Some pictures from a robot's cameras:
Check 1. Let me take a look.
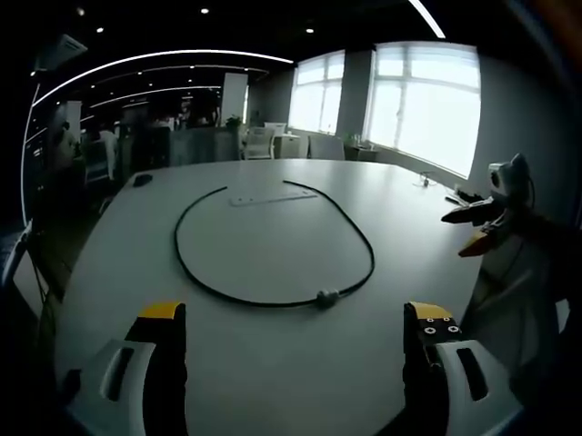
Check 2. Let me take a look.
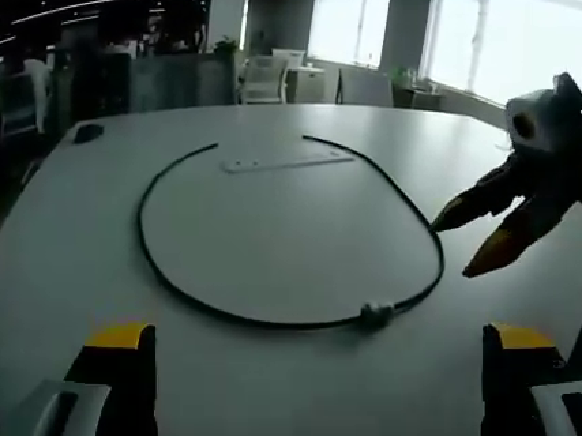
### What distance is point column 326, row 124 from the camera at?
89.7 centimeters.

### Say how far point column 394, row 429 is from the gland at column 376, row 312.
11.6 centimeters.

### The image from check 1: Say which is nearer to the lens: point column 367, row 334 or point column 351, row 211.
Point column 367, row 334.

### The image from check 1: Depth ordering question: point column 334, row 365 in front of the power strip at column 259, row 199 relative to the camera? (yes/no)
Yes.

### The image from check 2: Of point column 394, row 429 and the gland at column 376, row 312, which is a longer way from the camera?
The gland at column 376, row 312.

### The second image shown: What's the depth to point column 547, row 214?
17.0 centimeters.

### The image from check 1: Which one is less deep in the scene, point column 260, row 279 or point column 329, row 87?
Point column 260, row 279.

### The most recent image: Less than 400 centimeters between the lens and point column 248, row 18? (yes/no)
No.

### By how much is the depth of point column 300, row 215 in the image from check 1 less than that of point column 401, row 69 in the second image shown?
236.3 centimeters.

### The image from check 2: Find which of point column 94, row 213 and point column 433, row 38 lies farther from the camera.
Point column 433, row 38.

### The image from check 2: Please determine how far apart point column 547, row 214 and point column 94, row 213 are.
56.1 centimeters.

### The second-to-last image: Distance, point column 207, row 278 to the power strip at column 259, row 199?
35.0 centimeters.

